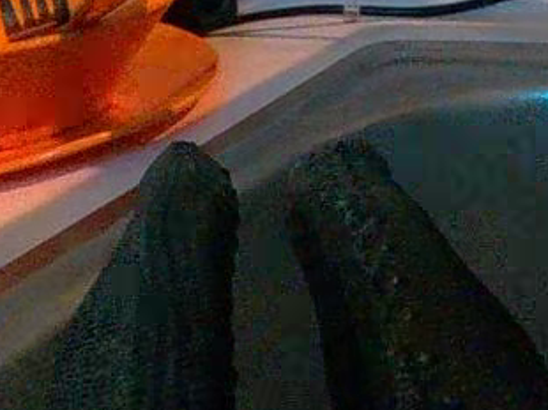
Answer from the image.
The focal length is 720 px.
Question: What depth would a depth sensor at the camera report for the point at (373, 135)?
a: 0.165 metres b: 0.309 metres
Answer: b

Question: Find the real distance, not the image one, between the point at (78, 71) and the point at (547, 91).
a: 0.348 metres b: 0.200 metres
Answer: b

Question: Would the point at (547, 91) be more than 0.2 metres from the camera in this shot?
a: Yes b: No
Answer: a

Question: Report the depth value at the point at (326, 248).
a: 0.121 metres b: 0.178 metres c: 0.083 metres d: 0.056 metres
Answer: c

Question: How far off is the point at (78, 71) from whoever took this picture?
a: 0.299 metres b: 0.516 metres c: 0.891 metres
Answer: a

Question: Please tell me whether the point at (94, 400) or the point at (4, 68) is farther from the camera.
a: the point at (4, 68) b: the point at (94, 400)
Answer: a

Question: If I drew a straight line from the point at (4, 68) to the point at (94, 400), how long would it be?
a: 0.238 metres b: 0.460 metres
Answer: a

Question: How far away does the point at (319, 207) sit from the point where this was shot?
a: 0.045 metres b: 0.171 metres c: 0.087 metres d: 0.333 metres
Answer: c

